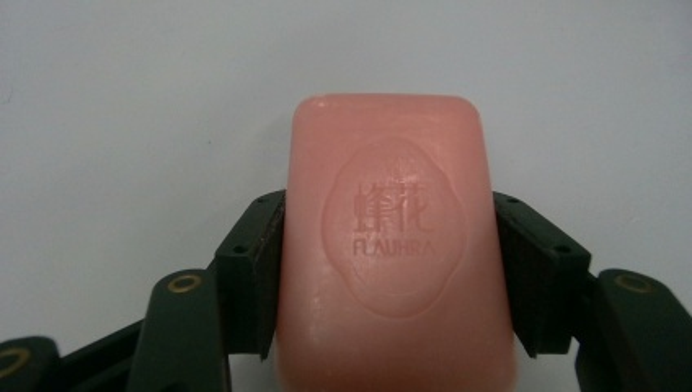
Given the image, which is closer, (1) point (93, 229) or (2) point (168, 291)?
(2) point (168, 291)

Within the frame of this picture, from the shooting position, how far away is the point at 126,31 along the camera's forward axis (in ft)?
0.470

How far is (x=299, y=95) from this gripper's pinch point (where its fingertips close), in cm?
5.5

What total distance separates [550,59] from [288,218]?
121 millimetres

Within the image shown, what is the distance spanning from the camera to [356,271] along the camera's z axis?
0.249 feet

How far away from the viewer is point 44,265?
0.109 meters

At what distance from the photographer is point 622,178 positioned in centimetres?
11.8

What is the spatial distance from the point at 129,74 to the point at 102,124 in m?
0.023

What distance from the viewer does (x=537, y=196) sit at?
116 millimetres

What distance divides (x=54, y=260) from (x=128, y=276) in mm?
25

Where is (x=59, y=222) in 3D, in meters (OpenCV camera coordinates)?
(-0.093, 0.009, 0.114)

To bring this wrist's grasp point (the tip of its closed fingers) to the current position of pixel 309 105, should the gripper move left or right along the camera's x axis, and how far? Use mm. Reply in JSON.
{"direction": "left", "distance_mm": 19}

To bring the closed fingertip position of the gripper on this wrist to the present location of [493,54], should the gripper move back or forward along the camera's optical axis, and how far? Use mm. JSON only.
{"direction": "forward", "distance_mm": 24}

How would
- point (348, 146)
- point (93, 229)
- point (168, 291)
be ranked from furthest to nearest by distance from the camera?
point (93, 229), point (348, 146), point (168, 291)

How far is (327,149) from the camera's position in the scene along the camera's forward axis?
8.6 centimetres

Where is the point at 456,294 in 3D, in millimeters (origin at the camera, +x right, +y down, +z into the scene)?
(23, 21, 75)

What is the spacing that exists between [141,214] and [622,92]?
0.577 ft

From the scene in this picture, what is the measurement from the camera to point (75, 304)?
0.345 feet

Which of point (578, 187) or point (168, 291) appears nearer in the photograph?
point (168, 291)

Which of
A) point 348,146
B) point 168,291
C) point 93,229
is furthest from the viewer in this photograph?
point 93,229

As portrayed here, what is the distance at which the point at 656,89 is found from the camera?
131mm

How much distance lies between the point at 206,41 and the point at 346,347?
0.421ft

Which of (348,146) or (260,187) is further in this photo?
(260,187)

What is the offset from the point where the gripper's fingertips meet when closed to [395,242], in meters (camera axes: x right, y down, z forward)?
(0.001, 0.003, -0.036)

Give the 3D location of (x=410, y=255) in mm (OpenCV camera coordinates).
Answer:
(14, 13, 77)

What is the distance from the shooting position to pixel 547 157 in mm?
121

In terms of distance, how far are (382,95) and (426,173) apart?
2.5 cm
